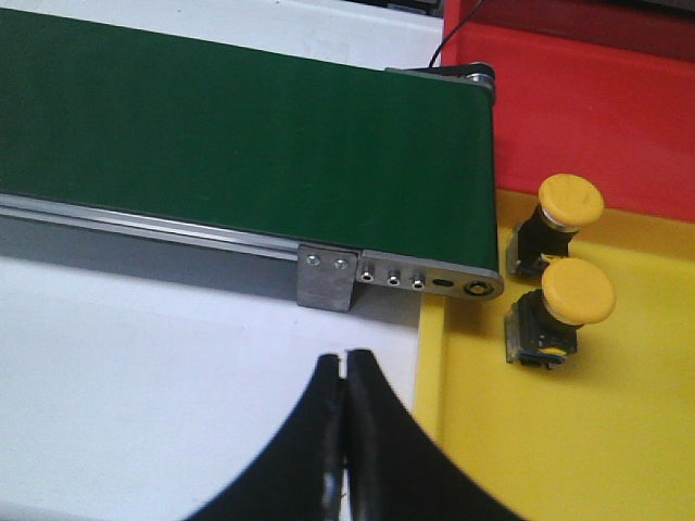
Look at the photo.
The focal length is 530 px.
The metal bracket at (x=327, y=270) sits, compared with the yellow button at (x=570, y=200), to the left in the photo.
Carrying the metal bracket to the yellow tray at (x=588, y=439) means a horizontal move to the right in the frame.
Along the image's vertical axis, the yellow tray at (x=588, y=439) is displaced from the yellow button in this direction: down.
